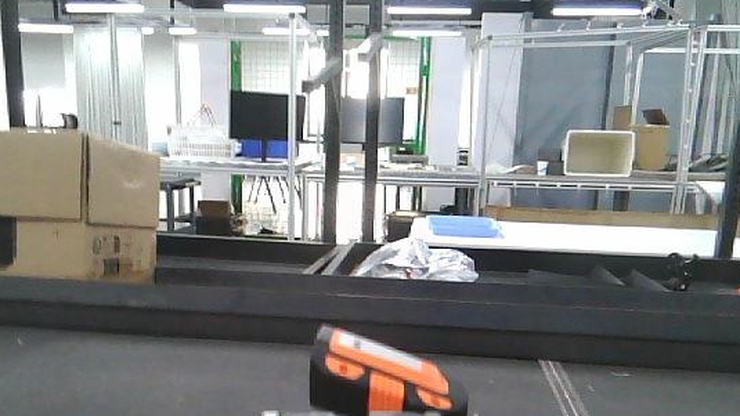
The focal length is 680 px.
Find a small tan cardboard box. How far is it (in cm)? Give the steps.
Pixel: (79, 192)
Edges: (28, 274), (35, 133)
Size in the image = √((35 − 28)² + (274 − 133)²) = 141 px
True size ≈ 21.5 cm
Depth = focal length × true size ÷ size in the image = 680 × 21.5 ÷ 141 = 103.7 cm
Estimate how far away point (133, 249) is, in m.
1.208
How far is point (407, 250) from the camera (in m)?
1.785
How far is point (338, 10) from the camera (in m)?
1.653
